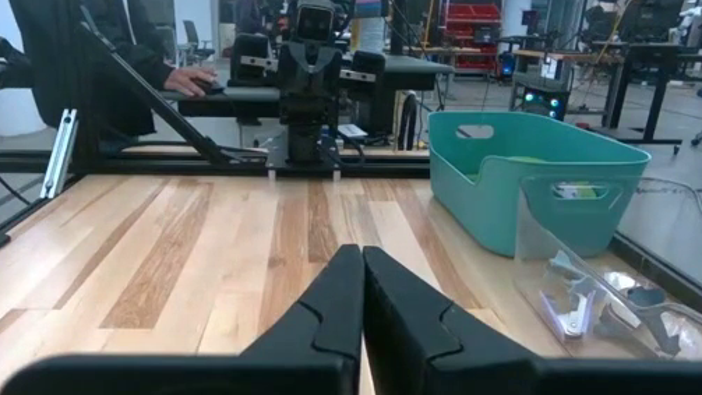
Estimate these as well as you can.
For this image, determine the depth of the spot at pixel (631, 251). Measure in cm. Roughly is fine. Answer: Somewhere near 53 cm.
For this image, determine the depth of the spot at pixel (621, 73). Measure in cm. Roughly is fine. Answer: Somewhere near 420 cm.
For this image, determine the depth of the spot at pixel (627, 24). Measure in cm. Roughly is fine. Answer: Somewhere near 401 cm.
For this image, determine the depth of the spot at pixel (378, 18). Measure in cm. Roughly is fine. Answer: Somewhere near 115 cm.
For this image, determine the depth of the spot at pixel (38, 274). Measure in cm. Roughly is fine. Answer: Somewhere near 44 cm.
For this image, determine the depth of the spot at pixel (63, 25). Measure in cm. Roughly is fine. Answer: Somewhere near 63 cm.
